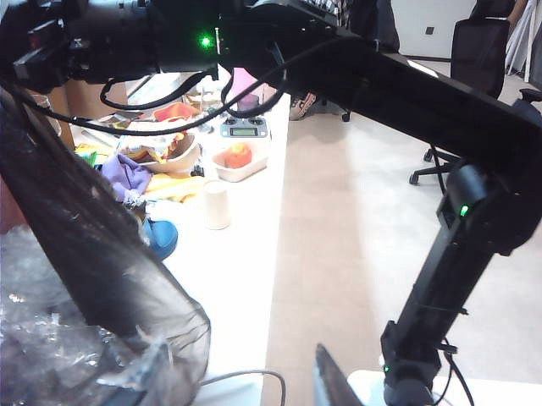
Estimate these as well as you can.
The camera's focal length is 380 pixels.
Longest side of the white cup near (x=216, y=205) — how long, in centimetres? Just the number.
11.5
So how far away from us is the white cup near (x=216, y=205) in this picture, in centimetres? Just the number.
85.0
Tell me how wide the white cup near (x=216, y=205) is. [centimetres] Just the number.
5.6
